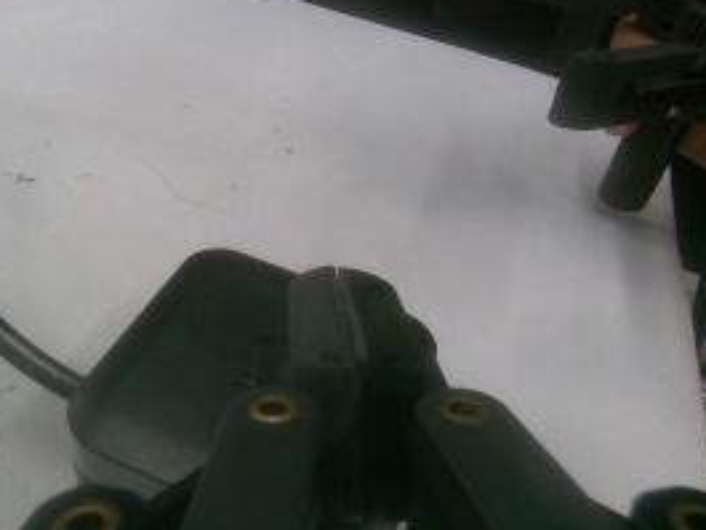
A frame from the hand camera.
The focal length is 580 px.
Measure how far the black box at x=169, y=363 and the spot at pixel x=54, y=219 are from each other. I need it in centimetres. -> The spot at pixel x=54, y=219 lies at a distance from the black box at x=169, y=363 of about 13.8 cm.
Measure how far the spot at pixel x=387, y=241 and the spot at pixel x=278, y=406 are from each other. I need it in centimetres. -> The spot at pixel x=278, y=406 lies at a distance from the spot at pixel x=387, y=241 of about 18.3 cm.
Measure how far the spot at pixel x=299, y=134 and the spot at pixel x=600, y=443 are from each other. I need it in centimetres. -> The spot at pixel x=600, y=443 lies at a distance from the spot at pixel x=299, y=134 of about 19.9 cm.
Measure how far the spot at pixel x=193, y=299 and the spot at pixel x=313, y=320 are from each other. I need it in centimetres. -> The spot at pixel x=313, y=320 lies at a distance from the spot at pixel x=193, y=299 of about 3.9 cm.
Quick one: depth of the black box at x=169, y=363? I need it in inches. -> The distance from the camera to the black box at x=169, y=363 is 4.1 in.
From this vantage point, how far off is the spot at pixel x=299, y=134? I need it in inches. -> From the lens, the spot at pixel x=299, y=134 is about 12.0 in away.
